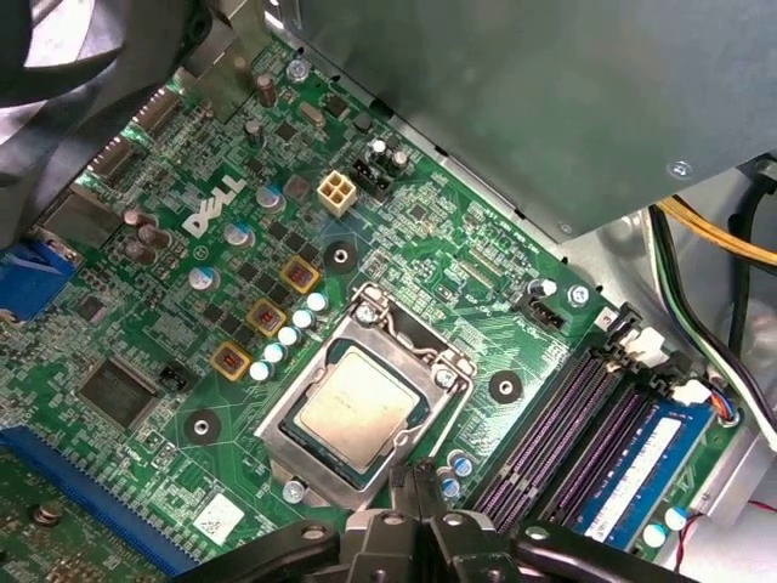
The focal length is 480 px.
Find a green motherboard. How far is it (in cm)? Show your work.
Pixel: (452, 258)
Edges: (139, 514), (416, 147)
Span in the image = √((416 - 139)² + (514 - 147)²) = 460 px
Physical span ≈ 16.0 cm
Depth = focal length × physical span / span in the image = 480 × 16.0 / 460 = 16.7 cm
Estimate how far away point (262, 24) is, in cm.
16.7
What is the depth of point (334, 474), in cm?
16.0
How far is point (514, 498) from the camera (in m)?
0.163
